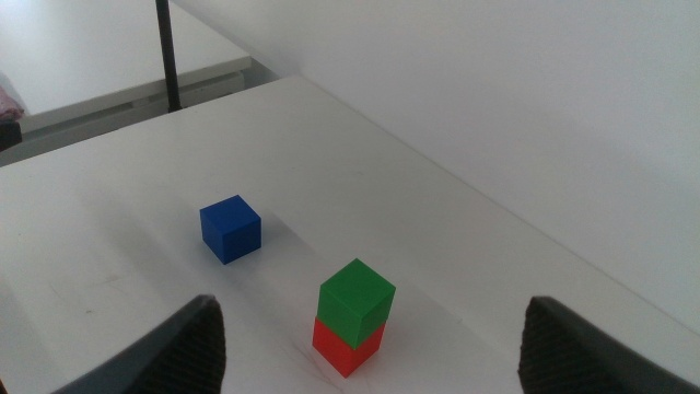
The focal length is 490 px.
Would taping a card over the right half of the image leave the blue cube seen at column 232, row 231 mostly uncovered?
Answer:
Yes
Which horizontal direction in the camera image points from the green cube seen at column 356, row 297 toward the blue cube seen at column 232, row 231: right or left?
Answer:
Left
